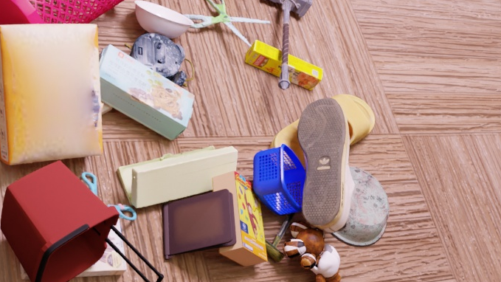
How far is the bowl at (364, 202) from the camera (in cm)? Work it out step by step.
Edges: (370, 173), (351, 245)
Actual size across the view ≈ 13.3 cm
Size in the image = √((370 − 351)² + (245 − 173)²) = 74 px
Focal length ≈ 680 px
Depth = focal length × actual size / size in the image = 680 × 13.3 / 74 = 122.2 cm
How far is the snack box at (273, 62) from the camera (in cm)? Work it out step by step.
Edges: (247, 49), (320, 82)
Actual size across the view ≈ 15.1 cm
Size in the image = √((320 − 247)² + (82 − 49)²) = 80 px
Depth = focal length × actual size / size in the image = 680 × 15.1 / 80 = 128.3 cm
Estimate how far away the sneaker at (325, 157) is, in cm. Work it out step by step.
Edges: (322, 98), (330, 233)
Actual size across the view ≈ 22.6 cm
Size in the image = √((330 − 322)² + (233 − 98)²) = 135 px
Depth = focal length × actual size / size in the image = 680 × 22.6 / 135 = 113.8 cm
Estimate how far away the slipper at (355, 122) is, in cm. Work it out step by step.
Edges: (271, 146), (374, 114)
Actual size across the view ≈ 19.7 cm
Size in the image = √((374 − 271)² + (146 − 114)²) = 108 px
Depth = focal length × actual size / size in the image = 680 × 19.7 / 108 = 124.0 cm
